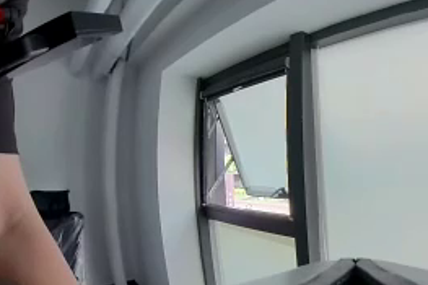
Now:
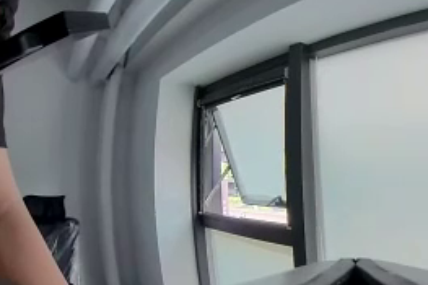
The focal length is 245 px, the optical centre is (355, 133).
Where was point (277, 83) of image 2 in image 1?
[278, 74]
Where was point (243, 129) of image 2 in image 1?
[245, 120]
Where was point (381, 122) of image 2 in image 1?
[383, 112]
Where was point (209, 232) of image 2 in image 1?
[213, 223]
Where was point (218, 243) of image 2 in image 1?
[222, 235]
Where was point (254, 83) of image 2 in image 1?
[256, 74]
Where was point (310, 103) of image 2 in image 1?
[311, 93]
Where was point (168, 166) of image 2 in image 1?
[171, 159]
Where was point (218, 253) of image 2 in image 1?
[222, 244]
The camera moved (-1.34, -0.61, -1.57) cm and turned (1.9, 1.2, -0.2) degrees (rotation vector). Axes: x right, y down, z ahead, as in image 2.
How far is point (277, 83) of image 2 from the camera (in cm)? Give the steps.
In image 1: (278, 74)
Lens distortion: small
Corrected for the turn = (278, 74) rotated by (-1.9, -1.2, 0.2) degrees = (273, 82)
Shift in x = 273 − 277 = -4 px, too small to triangulate
Depth ≈ 118.4 cm
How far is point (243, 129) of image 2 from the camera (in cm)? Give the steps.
In image 1: (245, 120)
Lens distortion: too large to triangulate
Depth ≈ 147.4 cm
